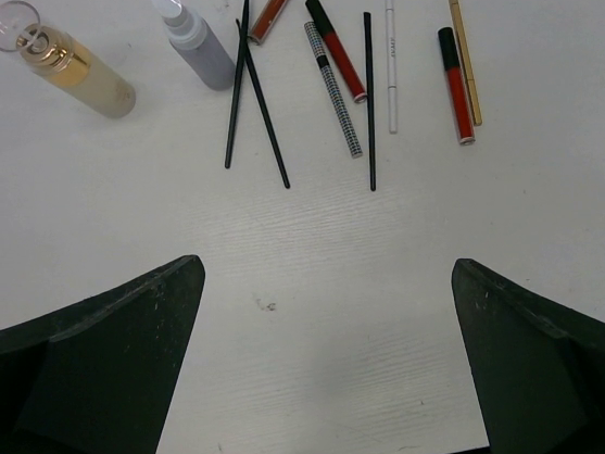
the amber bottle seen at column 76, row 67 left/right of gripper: left
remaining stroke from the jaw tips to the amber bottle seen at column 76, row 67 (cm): 19
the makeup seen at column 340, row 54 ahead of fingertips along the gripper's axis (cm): 26
